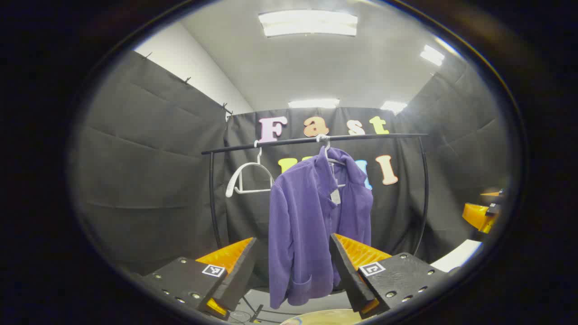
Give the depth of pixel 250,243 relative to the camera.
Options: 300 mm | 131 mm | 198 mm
131 mm
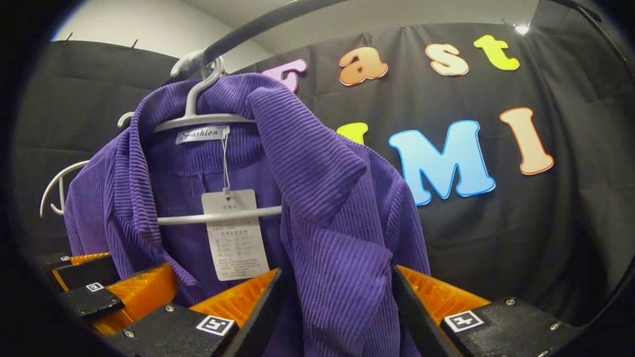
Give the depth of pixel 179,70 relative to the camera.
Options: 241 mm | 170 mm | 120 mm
170 mm
